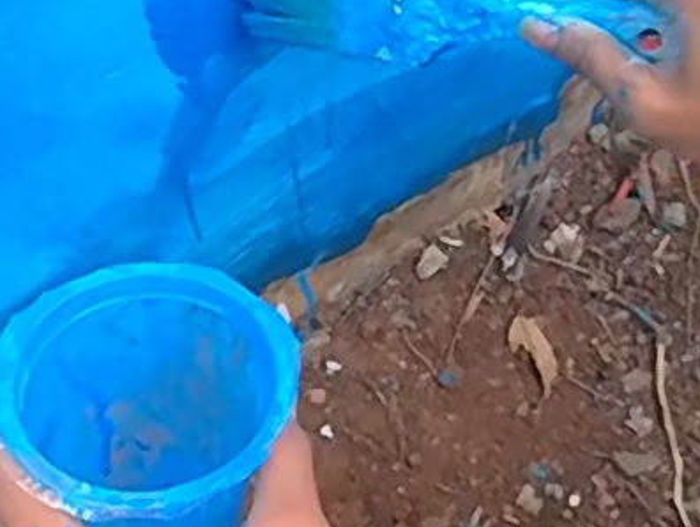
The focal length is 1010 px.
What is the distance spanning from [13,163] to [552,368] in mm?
408

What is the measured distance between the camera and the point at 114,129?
0.482 meters

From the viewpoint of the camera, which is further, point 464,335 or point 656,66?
point 464,335

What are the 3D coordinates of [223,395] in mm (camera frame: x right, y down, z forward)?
(-47, 49, 386)

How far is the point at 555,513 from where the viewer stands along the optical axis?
0.676m

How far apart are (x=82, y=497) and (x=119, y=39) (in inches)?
8.69

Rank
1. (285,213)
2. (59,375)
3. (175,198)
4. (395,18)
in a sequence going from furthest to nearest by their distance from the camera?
(285,213) → (175,198) → (395,18) → (59,375)

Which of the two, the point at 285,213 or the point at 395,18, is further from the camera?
the point at 285,213

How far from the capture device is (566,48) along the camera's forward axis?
408mm

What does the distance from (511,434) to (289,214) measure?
0.221 m

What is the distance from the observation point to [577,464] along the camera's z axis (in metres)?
0.687

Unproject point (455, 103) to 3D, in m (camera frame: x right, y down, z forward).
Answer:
(0.072, -0.109, 0.684)

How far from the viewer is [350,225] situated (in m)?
0.676

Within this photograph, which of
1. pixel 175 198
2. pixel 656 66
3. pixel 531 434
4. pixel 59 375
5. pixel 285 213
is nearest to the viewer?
pixel 59 375

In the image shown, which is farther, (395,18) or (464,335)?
(464,335)

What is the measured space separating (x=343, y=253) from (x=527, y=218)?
6.42 inches

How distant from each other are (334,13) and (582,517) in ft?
1.297

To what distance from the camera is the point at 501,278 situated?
747 millimetres

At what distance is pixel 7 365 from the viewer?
0.322 meters

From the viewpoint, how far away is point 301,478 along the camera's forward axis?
32.8cm

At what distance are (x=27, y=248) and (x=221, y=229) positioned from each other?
0.126m

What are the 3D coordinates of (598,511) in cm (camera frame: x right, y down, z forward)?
(16.7, 16.7, 67.5)

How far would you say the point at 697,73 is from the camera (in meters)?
0.380
